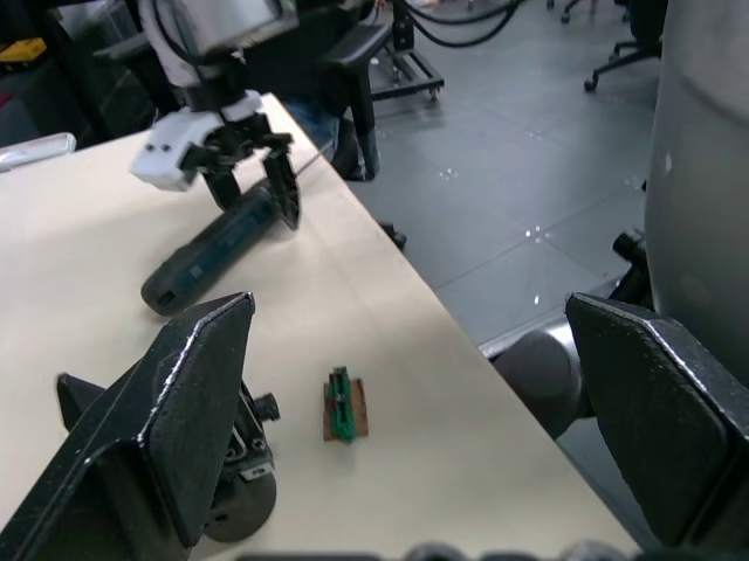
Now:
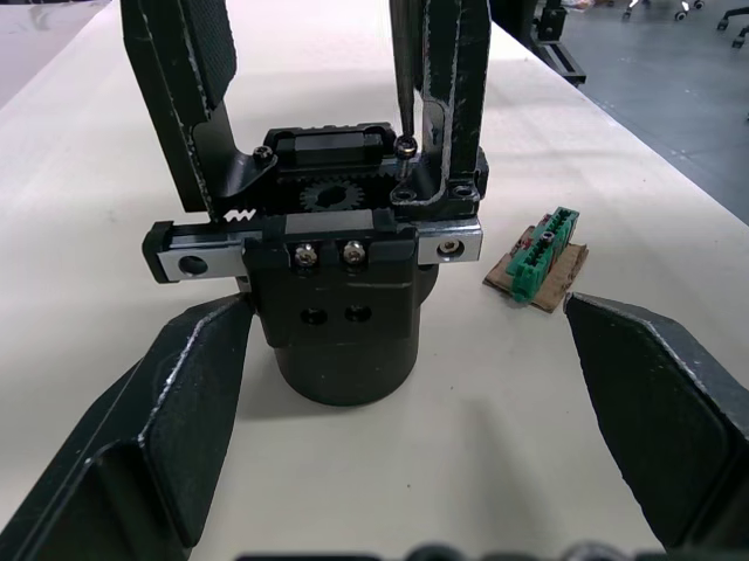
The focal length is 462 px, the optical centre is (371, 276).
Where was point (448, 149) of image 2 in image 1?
[236, 445]
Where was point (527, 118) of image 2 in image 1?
[340, 263]
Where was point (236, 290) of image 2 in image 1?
hidden
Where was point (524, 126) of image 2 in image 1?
[338, 273]
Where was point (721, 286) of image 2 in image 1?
[445, 396]
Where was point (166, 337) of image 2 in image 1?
on the gripper
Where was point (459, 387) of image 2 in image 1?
[296, 513]
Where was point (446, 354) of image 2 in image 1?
[289, 491]
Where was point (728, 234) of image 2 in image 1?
[456, 349]
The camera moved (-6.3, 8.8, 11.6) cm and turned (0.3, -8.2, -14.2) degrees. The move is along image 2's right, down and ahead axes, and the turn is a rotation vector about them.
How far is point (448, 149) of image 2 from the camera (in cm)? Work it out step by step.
Match in image 1: (236, 445)
Lens distortion: small
With the camera's turn undone = (236, 445) rotated by (-0.3, 8.2, 14.2) degrees = (269, 413)
Shift in y = 413 - 149 = 264 px
Pixels from centre = 413 - 276 = 137 px
Depth = (focal length * move down - pixels from centre * move ahead) / shift = (462 * 8.8 - 137 * 11.6) / 264 = (4065.6 - 1589.2) / 264 = 2476.4 / 264 = 9.4 cm
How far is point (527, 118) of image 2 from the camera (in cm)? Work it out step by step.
Match in image 1: (340, 263)
Lens distortion: small
With the camera's turn undone = (340, 263) rotated by (-0.3, 8.2, 14.2) degrees = (409, 266)
Shift in y = 266 - 118 = 148 px
Pixels from centre = 266 - 276 = -10 px
Depth = (focal length * move down - pixels from centre * move ahead) / shift = (462 * 8.8 - (-10) * 11.6) / 148 = (4065.6 - (-116)) / 148 = 4181.6 / 148 = 28.3 cm
